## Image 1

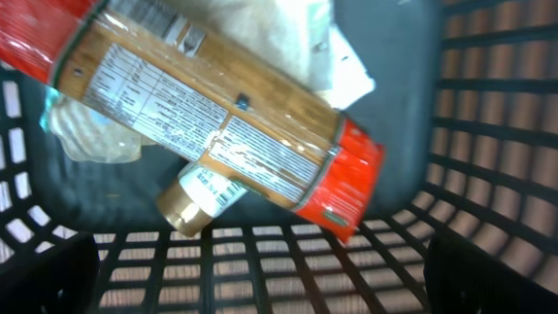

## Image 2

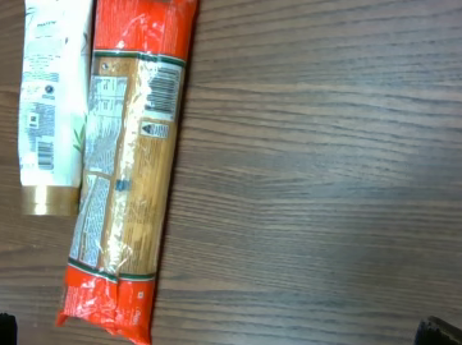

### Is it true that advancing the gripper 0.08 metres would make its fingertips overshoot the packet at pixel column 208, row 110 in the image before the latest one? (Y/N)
N.

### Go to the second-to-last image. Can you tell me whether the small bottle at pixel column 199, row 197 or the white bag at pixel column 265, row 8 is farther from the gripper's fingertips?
The white bag.

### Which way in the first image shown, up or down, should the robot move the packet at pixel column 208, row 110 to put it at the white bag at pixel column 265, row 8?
Up.

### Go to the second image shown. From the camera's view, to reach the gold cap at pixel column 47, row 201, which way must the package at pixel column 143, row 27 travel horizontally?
Left.

